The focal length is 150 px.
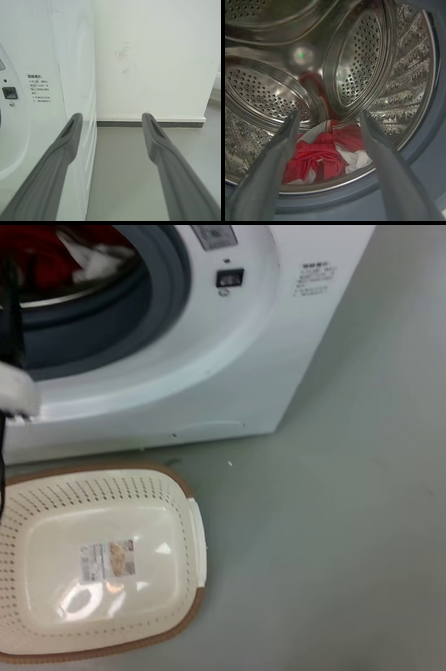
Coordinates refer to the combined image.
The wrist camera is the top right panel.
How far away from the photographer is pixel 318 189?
26.4 cm

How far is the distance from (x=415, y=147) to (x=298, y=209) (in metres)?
0.194

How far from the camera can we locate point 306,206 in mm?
233

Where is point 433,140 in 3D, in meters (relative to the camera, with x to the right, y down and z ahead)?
(0.126, 0.039, 0.196)

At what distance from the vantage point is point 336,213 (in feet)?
0.724

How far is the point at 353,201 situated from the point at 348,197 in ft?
0.037

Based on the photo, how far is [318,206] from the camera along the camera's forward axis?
233mm

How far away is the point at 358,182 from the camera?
0.263 metres

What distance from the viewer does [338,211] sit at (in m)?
0.223

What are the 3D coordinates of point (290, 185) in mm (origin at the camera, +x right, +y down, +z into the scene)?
(-77, 130, 262)

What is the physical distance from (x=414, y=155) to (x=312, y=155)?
0.715 feet

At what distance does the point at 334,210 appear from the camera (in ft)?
0.741

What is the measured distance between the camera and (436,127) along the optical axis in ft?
0.637

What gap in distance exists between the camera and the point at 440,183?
173 millimetres

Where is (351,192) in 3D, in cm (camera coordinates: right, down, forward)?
(2.6, 13.4, 25.0)

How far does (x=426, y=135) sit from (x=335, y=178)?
0.578 ft
